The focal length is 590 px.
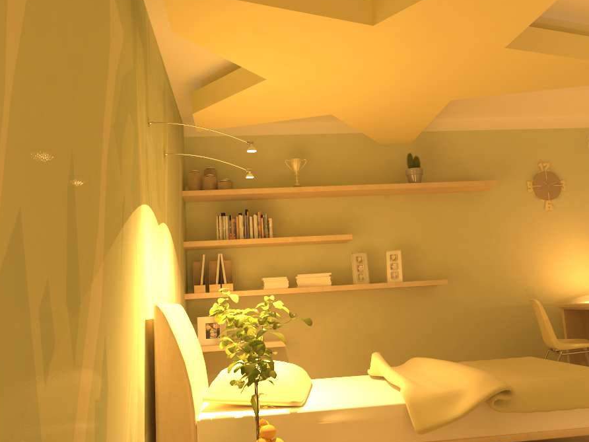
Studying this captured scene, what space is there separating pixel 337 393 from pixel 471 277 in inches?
94.8

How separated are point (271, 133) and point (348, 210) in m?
0.94

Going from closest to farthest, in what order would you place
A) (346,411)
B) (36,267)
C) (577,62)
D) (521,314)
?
(36,267) → (346,411) → (577,62) → (521,314)

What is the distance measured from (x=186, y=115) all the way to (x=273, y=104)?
3.86 ft

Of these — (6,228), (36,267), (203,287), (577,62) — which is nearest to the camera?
(6,228)

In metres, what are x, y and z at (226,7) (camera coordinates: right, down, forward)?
(-0.30, -0.93, 2.55)

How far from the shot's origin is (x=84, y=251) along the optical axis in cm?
164

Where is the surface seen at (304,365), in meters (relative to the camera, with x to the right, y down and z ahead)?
(0.08, 1.17, 4.80)

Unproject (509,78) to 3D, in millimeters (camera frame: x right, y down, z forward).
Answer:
(1327, -881, 3569)

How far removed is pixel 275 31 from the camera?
2.80 metres

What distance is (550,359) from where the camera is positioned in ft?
16.4

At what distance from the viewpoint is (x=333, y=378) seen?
11.9ft

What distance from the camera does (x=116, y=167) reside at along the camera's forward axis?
2.11m

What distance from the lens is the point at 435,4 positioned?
2607 mm

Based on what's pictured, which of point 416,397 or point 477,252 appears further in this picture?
point 477,252

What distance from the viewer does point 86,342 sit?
1.62m

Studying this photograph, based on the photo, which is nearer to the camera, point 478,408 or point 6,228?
point 6,228

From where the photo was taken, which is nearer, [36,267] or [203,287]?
[36,267]

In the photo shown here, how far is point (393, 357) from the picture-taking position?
192 inches

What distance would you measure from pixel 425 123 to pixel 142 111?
241cm

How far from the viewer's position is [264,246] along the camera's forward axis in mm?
4833

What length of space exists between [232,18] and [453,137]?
3.06 meters

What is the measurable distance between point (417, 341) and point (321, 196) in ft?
4.79
